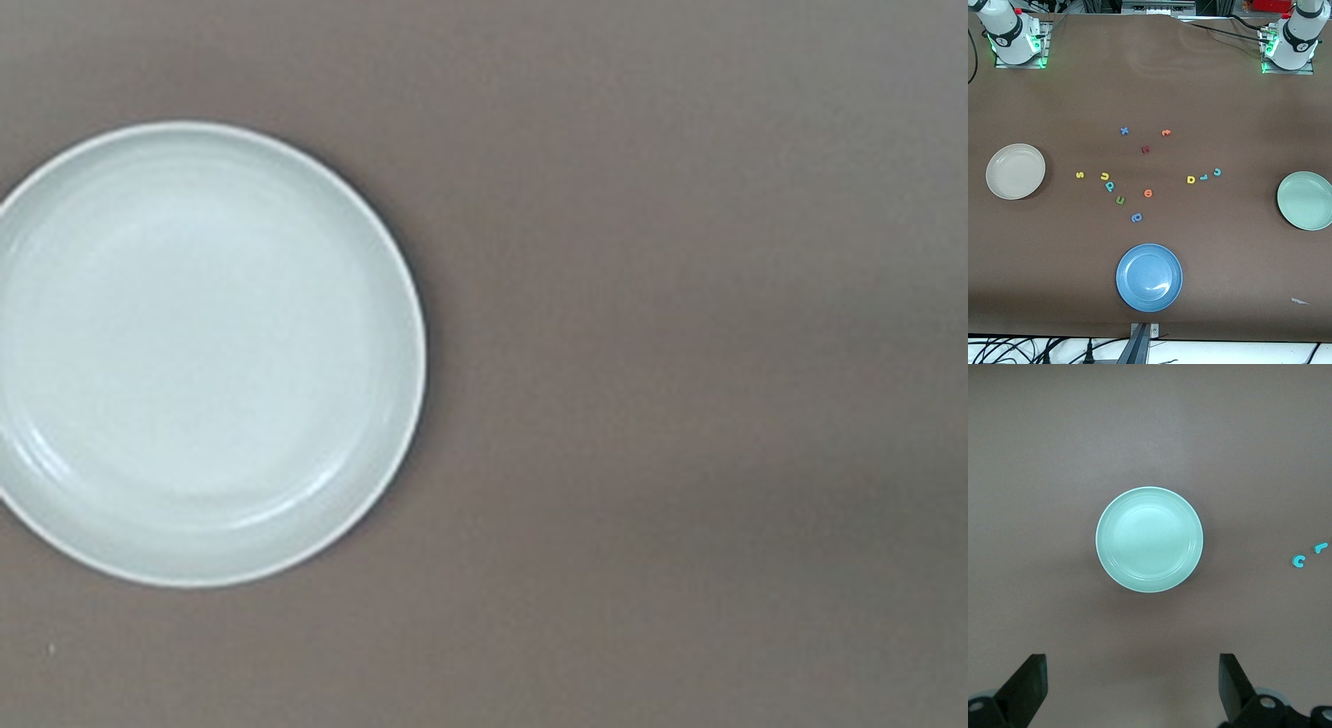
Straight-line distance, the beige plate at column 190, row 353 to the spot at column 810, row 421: 271 mm.
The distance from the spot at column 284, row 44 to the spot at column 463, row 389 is 166 mm.
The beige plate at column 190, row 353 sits 582 mm from the camera.
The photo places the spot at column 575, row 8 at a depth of 566 mm.
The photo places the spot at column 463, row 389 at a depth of 602 mm.
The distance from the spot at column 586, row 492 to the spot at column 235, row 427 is 157 mm.
